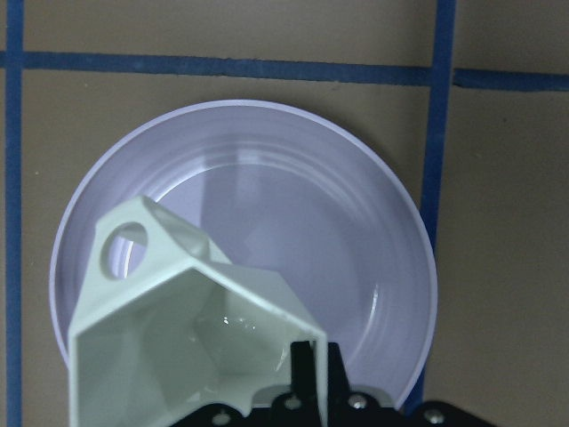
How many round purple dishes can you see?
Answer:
I can see one round purple dish.
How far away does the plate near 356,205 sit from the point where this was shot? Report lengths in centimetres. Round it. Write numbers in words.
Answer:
twenty-two centimetres
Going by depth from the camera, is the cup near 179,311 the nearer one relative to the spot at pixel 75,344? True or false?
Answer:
false
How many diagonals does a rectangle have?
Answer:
A rectangle has two diagonals.
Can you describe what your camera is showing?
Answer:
My black gripper is holding a pale, angular container with a round hole in one side over a round, light purple dish on a brown surface marked with blue lines.
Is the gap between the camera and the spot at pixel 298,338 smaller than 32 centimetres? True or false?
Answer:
true
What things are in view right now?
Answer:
I see a pale angular container, a round light purple dish, blue lines on a brown surface, and part of my black gripper.
